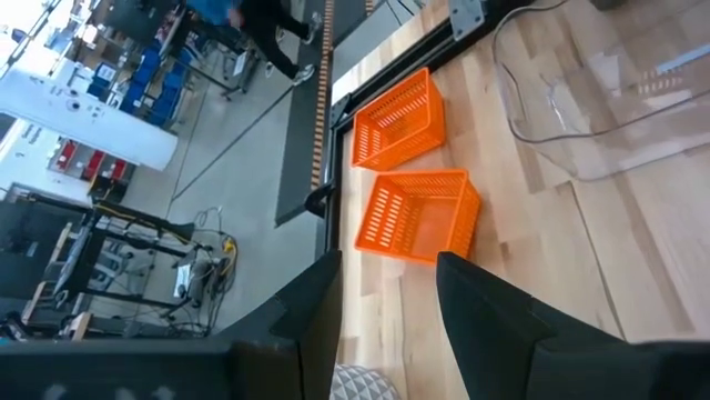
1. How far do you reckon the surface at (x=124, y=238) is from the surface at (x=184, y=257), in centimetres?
54.2 cm
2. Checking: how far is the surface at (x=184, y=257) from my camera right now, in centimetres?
347.4 cm
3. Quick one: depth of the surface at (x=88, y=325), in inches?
91.2 in
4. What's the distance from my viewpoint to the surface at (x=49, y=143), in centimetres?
489.5 cm
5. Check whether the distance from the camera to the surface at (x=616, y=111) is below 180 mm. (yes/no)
No
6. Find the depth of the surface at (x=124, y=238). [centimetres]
315.0 cm
